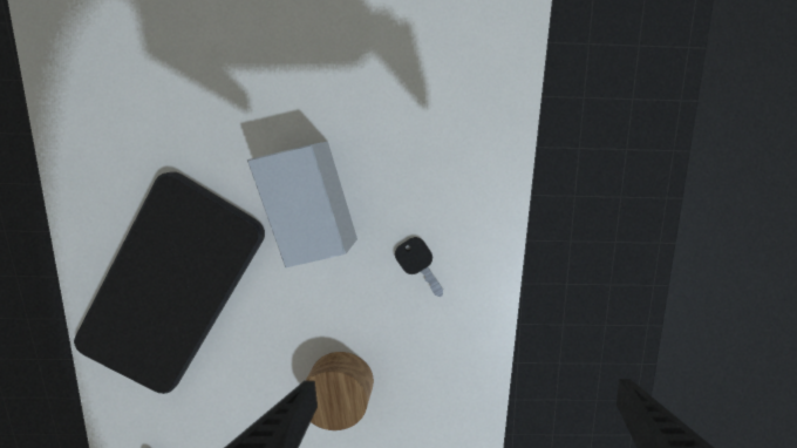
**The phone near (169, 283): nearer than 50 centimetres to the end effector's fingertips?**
yes

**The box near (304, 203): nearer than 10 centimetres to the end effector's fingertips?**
no

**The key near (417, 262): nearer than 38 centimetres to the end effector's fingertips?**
yes

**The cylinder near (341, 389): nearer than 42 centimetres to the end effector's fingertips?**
yes

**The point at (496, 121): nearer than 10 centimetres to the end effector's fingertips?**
no

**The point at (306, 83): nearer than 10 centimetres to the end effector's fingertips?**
no

